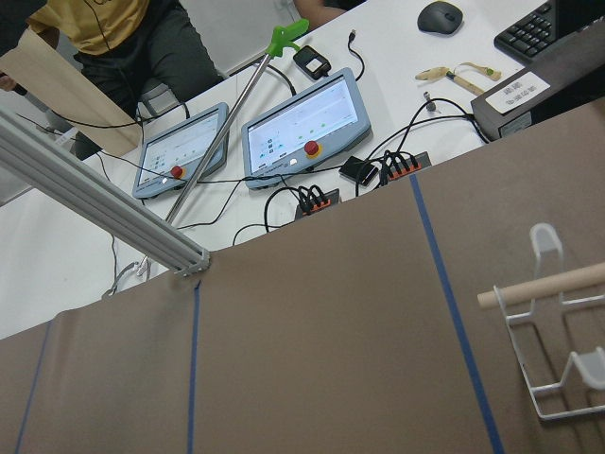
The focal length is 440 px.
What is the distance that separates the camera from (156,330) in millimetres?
751

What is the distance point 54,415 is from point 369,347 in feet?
1.960

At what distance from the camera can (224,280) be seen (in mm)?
731

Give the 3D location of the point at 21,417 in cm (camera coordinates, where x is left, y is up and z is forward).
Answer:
(52.8, -35.9, 81.3)

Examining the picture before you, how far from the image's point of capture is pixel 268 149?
97.2cm

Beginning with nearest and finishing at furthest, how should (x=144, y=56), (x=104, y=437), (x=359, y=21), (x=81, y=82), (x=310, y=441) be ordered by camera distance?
(x=310, y=441) < (x=104, y=437) < (x=359, y=21) < (x=81, y=82) < (x=144, y=56)

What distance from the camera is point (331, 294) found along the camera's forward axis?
0.618m

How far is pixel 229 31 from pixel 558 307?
236.2 centimetres

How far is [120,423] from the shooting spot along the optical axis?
27.06 inches

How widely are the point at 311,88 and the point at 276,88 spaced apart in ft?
0.537

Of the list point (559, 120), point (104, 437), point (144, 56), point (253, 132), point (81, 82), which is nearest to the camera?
point (559, 120)

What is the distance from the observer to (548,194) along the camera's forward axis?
0.538 meters

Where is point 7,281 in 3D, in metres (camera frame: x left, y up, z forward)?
(0.897, -0.169, 1.318)

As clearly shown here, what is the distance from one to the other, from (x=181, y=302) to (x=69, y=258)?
63.4 centimetres

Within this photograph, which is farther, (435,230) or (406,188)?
(406,188)

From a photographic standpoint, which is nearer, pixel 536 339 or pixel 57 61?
pixel 536 339

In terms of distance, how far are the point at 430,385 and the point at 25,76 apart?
1.206 metres

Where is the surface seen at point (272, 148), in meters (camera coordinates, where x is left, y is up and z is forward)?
(0.069, 0.172, 0.970)

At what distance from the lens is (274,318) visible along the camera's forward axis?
0.644m

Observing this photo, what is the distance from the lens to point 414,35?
97.1cm

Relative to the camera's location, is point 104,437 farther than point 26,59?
No

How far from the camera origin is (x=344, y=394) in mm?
537

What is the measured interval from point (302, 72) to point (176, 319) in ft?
2.284
